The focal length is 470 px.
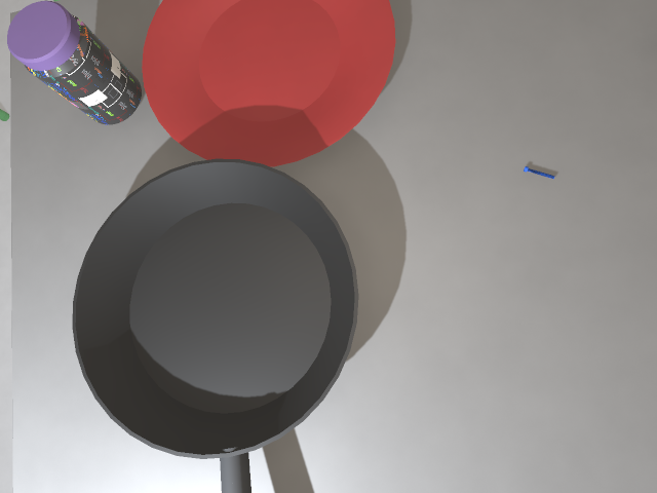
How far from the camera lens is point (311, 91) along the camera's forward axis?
0.446m

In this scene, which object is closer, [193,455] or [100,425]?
[193,455]

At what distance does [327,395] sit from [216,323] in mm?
117

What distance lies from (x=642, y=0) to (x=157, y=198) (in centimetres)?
47.2

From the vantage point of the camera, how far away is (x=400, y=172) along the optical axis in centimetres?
42.1

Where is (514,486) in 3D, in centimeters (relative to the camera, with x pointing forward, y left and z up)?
(35.8, -14.3, -18.4)

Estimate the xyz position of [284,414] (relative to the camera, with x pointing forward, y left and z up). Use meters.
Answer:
(0.364, 0.034, -0.131)

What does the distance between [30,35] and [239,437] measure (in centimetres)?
35.9

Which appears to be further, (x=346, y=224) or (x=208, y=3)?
(x=208, y=3)

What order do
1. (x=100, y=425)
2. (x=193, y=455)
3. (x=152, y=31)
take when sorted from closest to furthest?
(x=193, y=455) → (x=100, y=425) → (x=152, y=31)

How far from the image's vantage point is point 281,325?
40.4 cm

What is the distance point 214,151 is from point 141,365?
0.203 metres

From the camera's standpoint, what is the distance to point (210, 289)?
42.0 cm

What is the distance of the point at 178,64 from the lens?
466 mm

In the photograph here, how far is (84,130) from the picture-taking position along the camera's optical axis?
47.7 centimetres

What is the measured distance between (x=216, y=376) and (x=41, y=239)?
8.93 inches

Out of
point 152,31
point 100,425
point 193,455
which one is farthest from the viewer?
point 152,31

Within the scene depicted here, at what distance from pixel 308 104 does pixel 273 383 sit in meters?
0.257

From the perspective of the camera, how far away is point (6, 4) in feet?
4.949

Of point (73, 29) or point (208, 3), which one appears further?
point (208, 3)

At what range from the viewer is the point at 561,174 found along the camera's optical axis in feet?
1.316

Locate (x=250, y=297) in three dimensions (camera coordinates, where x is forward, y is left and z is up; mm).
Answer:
(413, 69, -45)

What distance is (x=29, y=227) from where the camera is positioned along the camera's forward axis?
0.463 meters
